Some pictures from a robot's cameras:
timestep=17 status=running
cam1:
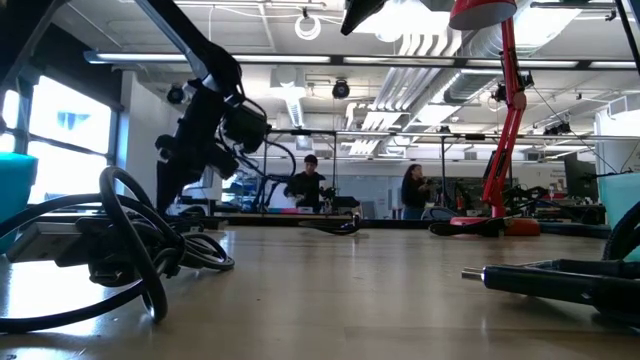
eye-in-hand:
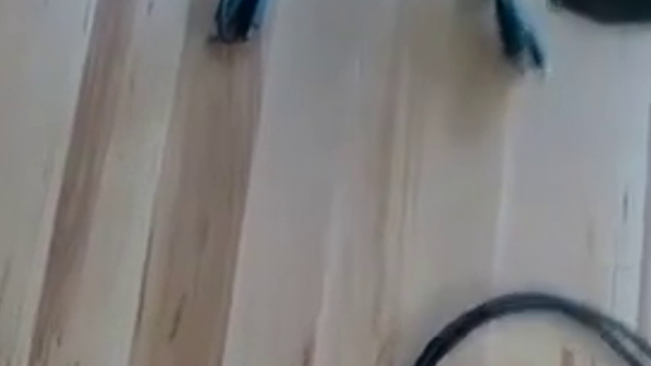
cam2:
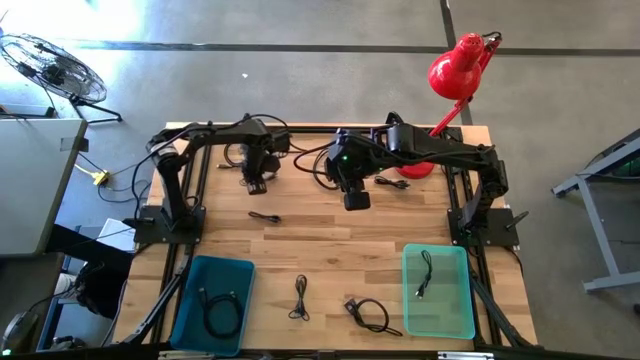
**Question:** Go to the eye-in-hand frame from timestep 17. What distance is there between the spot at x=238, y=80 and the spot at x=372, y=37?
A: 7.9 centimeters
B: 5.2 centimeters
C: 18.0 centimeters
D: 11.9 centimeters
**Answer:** A: 7.9 centimeters

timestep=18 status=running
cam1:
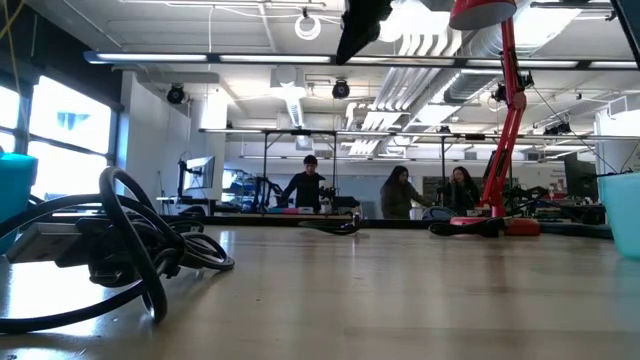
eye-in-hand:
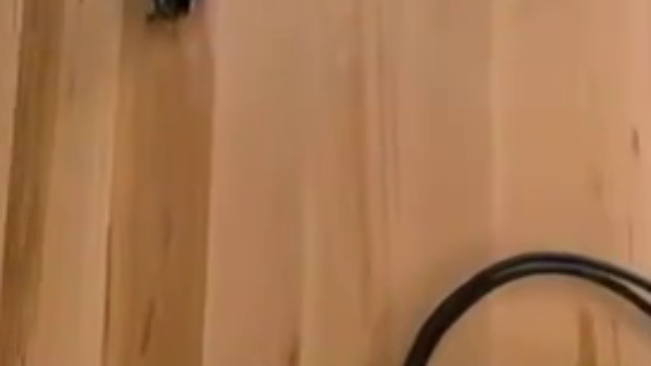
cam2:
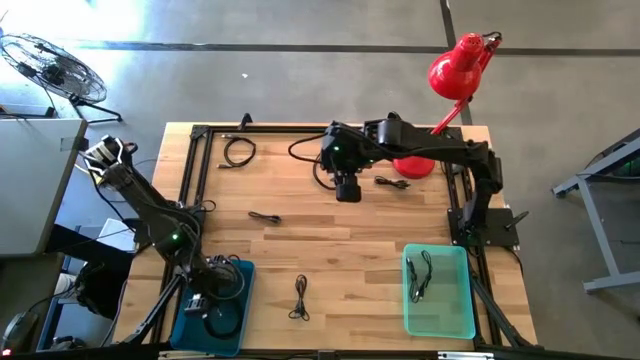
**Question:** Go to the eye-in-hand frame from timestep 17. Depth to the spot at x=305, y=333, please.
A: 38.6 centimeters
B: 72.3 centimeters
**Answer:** A: 38.6 centimeters

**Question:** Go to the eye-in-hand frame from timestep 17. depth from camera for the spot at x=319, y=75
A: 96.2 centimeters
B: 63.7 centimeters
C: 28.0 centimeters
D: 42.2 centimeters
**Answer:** D: 42.2 centimeters

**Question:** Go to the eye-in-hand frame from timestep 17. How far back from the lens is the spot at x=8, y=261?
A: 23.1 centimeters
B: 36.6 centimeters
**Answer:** B: 36.6 centimeters

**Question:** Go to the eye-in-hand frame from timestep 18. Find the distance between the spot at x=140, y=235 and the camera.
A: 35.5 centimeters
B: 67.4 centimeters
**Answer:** A: 35.5 centimeters

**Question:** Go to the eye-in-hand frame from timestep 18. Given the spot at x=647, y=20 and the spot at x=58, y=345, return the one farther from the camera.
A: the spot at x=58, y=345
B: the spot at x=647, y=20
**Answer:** B: the spot at x=647, y=20

